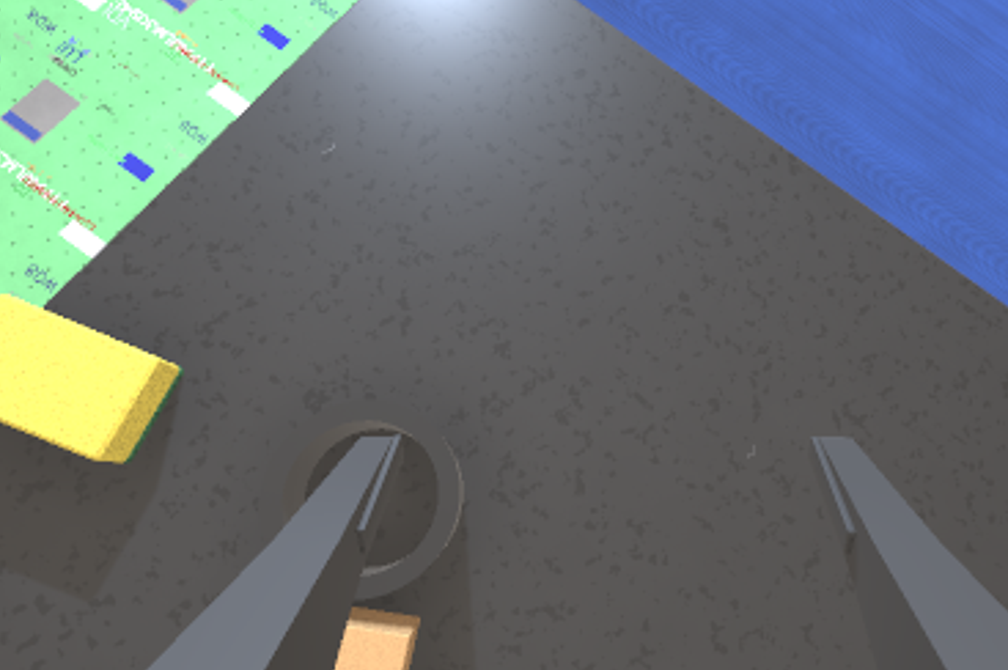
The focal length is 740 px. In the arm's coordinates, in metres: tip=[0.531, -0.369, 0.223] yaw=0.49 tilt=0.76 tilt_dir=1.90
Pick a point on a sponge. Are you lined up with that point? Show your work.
Sponge: pixel (59, 380)
Going straight down, the gripper lands at: (527, 479)
Error right in the picture ≈ -0.239 m
Error up in the picture ≈ 0.046 m
Picture right, in the arm's axes = (cos(yaw), sin(yaw)) = (cos(0.49), sin(0.49)) = (0.882, 0.471)
Picture up, in the arm's axes = (-sin(yaw), cos(yaw)) = (-0.471, 0.882)
Move = error right × picture right + error up × picture up = -0.239 × (0.882, 0.471) + 0.046 × (-0.471, 0.882) = (-0.232, -0.072) m
New position = tip + move = (0.531, -0.369) + (-0.232, -0.072) = (0.299, -0.441) m
Length of the move = √((-0.232)² + (-0.072)²) = 0.243 m
Lined up (within 0.02 m)? 0.243 ≥ 0.02, so no
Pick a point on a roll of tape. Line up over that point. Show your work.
Roll of tape: pixel (308, 454)
Going straight down, the gripper lands at: (527, 479)
Error right in the picture ≈ -0.116 m
Error up in the picture ≈ 0.011 m
Picture right, in the arm's axes = (cos(yaw), sin(yaw)) = (cos(0.49), sin(0.49)) = (0.882, 0.471)
Picture up, in the arm's axes = (-sin(yaw), cos(yaw)) = (-0.471, 0.882)
Move = error right × picture right + error up × picture up = -0.116 × (0.882, 0.471) + 0.011 × (-0.471, 0.882) = (-0.107, -0.045) m
New position = tip + move = (0.531, -0.369) + (-0.107, -0.045) = (0.424, -0.414) m
Length of the move = √((-0.107)² + (-0.045)²) = 0.116 m
Lined up to begin with (within 0.02 m)? 0.116 ≥ 0.02, so no
